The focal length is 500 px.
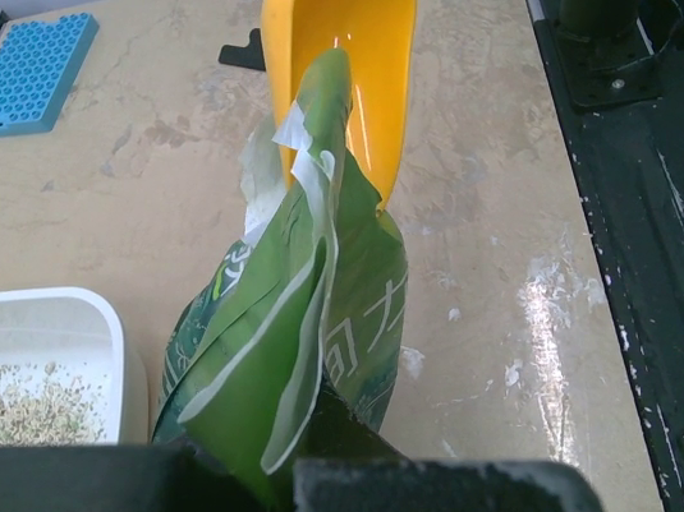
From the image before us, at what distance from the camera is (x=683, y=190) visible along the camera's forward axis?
1.251ft

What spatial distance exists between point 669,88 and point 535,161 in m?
0.13

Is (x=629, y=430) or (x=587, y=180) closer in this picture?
(x=629, y=430)

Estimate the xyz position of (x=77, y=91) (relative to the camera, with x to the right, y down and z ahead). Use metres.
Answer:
(-0.328, -0.204, 0.611)

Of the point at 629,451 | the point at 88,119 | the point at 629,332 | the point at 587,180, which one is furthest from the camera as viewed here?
the point at 88,119

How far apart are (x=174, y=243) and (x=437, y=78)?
301 millimetres

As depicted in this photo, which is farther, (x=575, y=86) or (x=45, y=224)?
(x=45, y=224)

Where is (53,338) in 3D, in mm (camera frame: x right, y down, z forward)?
(-242, 69, 404)

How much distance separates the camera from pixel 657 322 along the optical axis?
1.114 feet

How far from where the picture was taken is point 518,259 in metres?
0.39

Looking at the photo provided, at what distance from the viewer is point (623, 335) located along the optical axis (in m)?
0.34

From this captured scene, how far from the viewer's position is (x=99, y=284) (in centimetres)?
45.2

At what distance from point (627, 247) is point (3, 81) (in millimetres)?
720

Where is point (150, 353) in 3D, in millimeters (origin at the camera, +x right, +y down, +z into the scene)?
(-160, 81, 405)

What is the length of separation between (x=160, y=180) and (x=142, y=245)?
0.255 ft

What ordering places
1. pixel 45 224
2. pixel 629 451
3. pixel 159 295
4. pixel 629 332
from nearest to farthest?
pixel 629 451 → pixel 629 332 → pixel 159 295 → pixel 45 224

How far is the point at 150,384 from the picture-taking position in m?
0.39

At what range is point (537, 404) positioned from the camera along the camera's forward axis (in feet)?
1.09

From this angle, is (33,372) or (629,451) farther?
(33,372)

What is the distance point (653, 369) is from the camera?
0.33 meters

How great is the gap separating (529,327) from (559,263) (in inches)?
2.27

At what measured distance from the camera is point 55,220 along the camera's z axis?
19.94 inches

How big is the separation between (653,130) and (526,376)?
23.4cm
